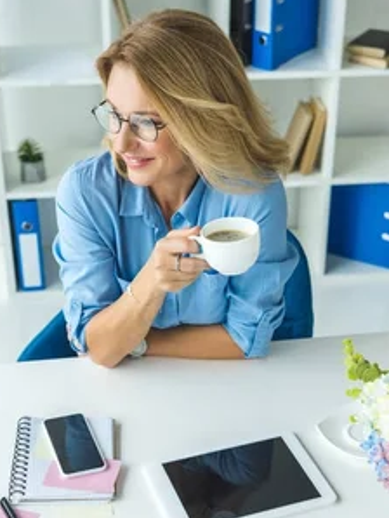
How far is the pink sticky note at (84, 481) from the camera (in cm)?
154.6
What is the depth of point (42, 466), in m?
1.584
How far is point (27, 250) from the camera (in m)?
3.260
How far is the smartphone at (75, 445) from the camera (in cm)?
160.4
